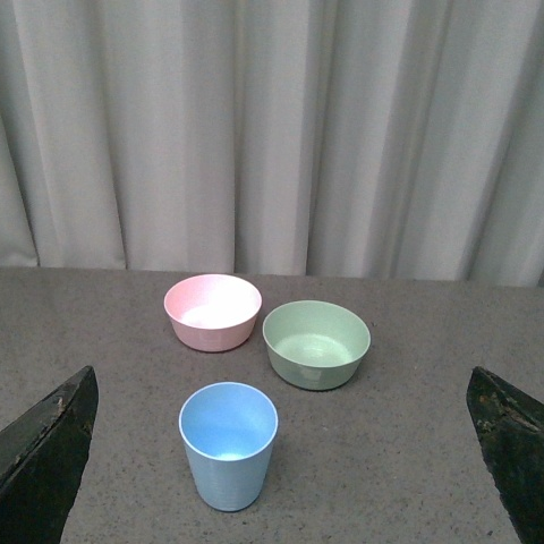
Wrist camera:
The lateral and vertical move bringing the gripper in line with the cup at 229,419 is 1.5 cm to the left and 23.7 cm down.
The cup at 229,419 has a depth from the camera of 39.5 cm.
